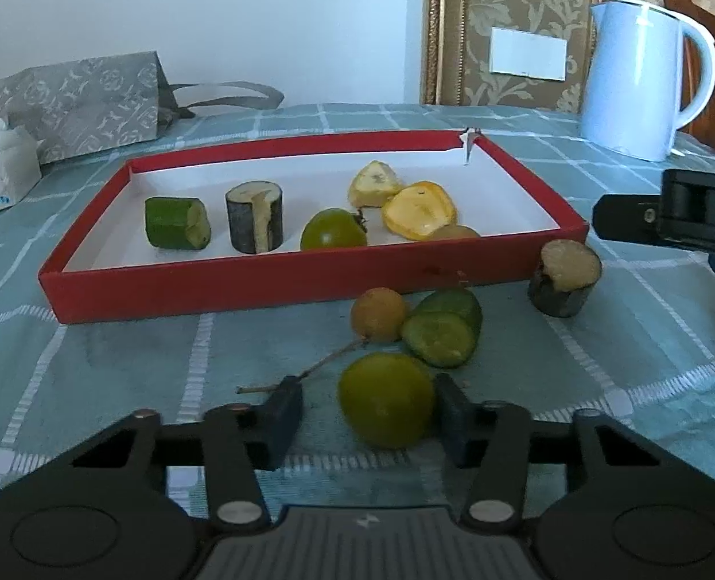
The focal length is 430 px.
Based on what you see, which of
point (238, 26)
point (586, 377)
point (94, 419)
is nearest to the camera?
point (94, 419)

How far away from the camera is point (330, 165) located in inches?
14.55

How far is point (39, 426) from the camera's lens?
0.487 ft

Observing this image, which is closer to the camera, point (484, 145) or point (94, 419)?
point (94, 419)

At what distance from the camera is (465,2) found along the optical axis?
62.7 centimetres

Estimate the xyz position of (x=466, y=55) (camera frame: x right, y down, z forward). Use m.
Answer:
(0.198, -0.431, 0.690)

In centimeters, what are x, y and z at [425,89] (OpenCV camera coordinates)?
(12.1, -36.1, 71.0)

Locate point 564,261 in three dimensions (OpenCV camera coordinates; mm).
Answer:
(109, -15, 208)

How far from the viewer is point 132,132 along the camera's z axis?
460 millimetres

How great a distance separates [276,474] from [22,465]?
11.5 cm

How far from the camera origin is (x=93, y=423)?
15.5 cm

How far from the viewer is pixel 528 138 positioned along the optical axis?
51.2 centimetres

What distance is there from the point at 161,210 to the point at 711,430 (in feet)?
1.079

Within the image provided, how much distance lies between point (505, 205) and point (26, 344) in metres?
0.347

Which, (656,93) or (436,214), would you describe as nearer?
(436,214)

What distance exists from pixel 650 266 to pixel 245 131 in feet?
1.525

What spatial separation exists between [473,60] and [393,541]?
0.818 m

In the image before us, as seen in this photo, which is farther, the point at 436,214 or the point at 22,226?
the point at 22,226

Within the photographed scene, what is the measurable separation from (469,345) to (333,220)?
0.340 feet

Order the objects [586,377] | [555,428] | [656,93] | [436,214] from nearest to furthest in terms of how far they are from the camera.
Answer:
1. [555,428]
2. [586,377]
3. [436,214]
4. [656,93]

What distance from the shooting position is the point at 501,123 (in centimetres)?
56.4

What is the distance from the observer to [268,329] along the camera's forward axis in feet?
0.688

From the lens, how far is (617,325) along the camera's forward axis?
0.690ft
